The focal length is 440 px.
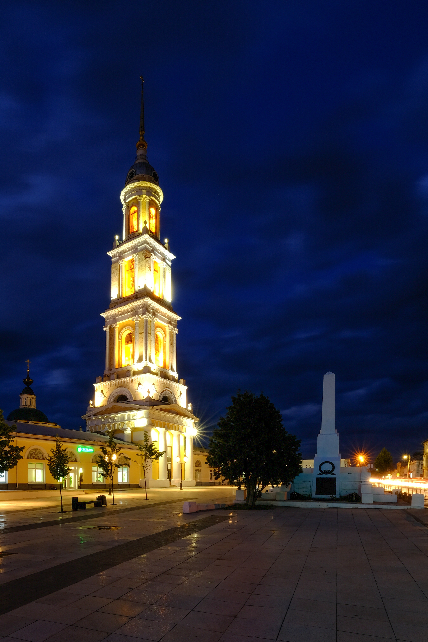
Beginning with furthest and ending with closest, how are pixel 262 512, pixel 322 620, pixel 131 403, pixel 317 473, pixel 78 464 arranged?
1. pixel 131 403
2. pixel 78 464
3. pixel 317 473
4. pixel 262 512
5. pixel 322 620

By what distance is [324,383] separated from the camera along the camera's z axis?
34.2 m

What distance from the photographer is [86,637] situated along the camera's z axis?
22.7 feet

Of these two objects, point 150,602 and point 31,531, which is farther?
point 31,531

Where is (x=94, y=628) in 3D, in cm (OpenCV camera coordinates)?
(-195, 505, 727)

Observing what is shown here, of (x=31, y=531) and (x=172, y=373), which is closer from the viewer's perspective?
(x=31, y=531)

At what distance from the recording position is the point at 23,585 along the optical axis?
9.65 meters

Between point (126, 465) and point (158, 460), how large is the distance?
12818mm

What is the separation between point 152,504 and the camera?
99.8ft

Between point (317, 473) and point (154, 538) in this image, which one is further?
point (317, 473)

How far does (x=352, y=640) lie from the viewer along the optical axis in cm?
676

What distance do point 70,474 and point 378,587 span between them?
42.4 meters

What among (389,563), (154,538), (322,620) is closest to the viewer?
(322,620)

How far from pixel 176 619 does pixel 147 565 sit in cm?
411

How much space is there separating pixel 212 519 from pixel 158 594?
1247 cm

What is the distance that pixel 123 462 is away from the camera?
53625 millimetres

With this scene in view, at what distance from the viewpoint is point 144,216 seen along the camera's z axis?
7856 cm

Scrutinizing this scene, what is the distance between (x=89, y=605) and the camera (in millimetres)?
8297

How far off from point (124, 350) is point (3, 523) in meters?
54.0

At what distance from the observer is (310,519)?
21344 mm

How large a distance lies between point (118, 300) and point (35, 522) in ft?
187

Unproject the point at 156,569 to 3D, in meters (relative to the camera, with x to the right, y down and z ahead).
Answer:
(-1.42, 6.14, 10.91)

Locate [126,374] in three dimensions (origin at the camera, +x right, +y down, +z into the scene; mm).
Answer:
(-13832, 8421, 69625)
